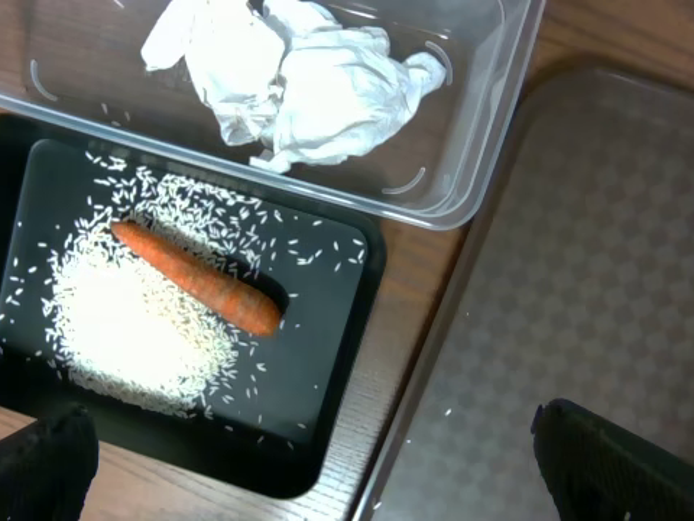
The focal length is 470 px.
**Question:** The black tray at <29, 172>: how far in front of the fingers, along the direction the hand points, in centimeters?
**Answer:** 25.6 cm ahead.

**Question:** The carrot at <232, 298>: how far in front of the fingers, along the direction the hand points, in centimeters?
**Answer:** 18.8 cm ahead.

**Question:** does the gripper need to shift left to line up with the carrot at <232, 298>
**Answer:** yes

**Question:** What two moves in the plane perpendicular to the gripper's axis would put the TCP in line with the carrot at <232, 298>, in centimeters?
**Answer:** To line the gripper up with the carrot at <232, 298> in its own frame, it should move 5.1 cm left and 8.2 cm down.

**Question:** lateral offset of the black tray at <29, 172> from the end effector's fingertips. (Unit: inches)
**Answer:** Roughly 7.9 in left for the black tray at <29, 172>.

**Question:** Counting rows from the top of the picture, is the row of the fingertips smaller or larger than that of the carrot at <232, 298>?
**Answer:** The row number is larger for the fingertips.

